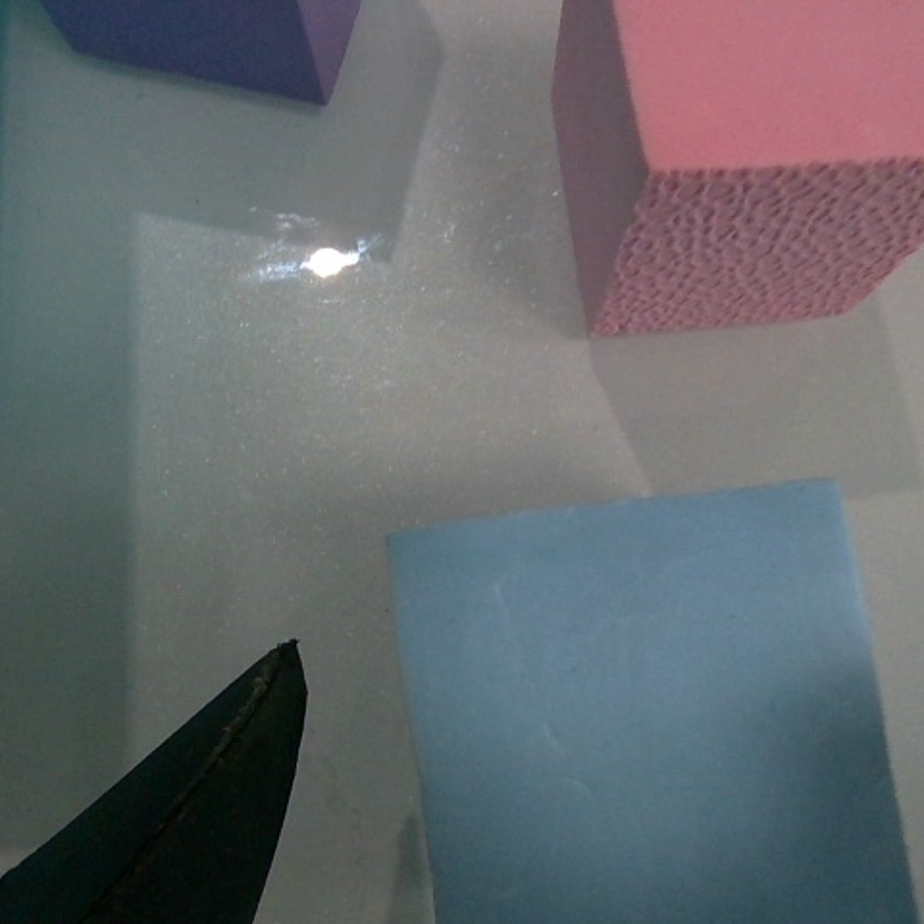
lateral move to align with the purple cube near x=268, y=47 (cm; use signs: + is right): -6
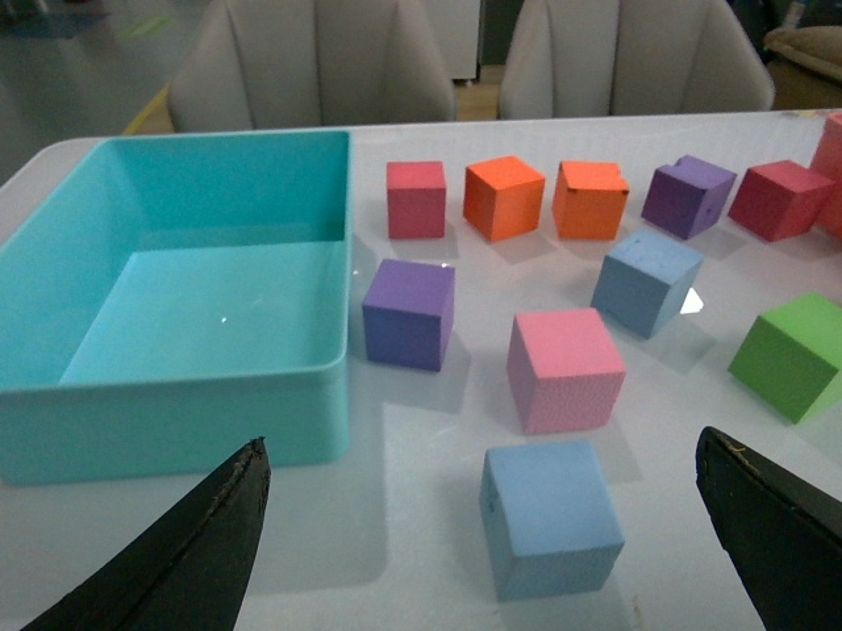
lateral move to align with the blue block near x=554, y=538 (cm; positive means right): +6
